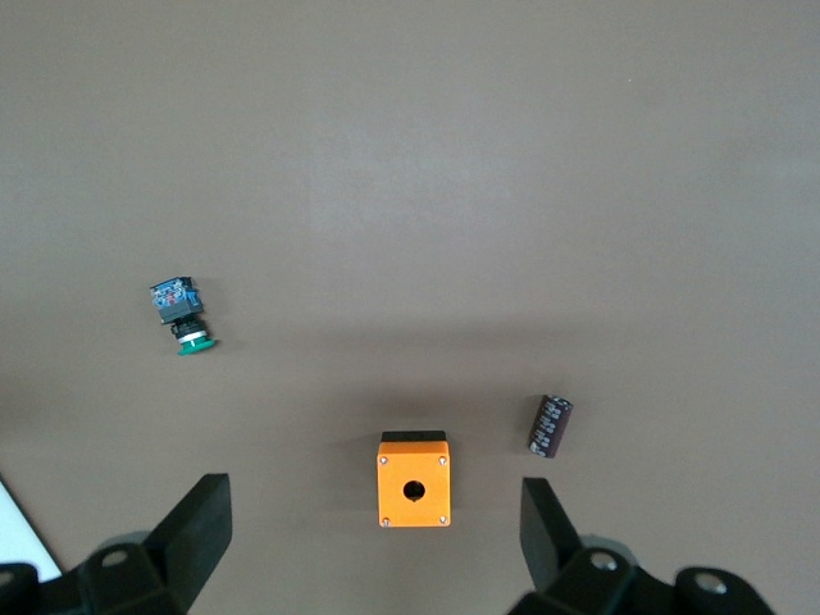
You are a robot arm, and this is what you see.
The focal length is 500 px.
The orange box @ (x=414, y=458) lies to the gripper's right.
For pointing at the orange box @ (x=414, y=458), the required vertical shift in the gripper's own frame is down.
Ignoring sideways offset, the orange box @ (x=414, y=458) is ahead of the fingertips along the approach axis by 32 cm.
